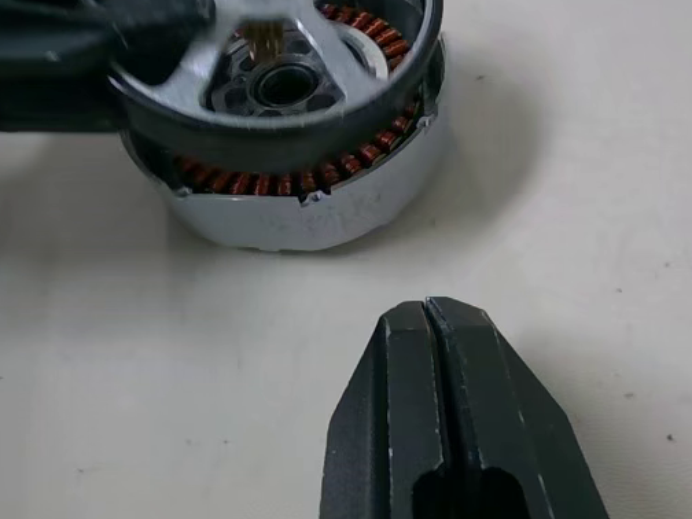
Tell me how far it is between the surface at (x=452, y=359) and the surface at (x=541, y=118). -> around 11.9 centimeters
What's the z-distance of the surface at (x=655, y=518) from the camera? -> around 11.1 centimeters
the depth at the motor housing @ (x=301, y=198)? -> around 13.8 centimeters
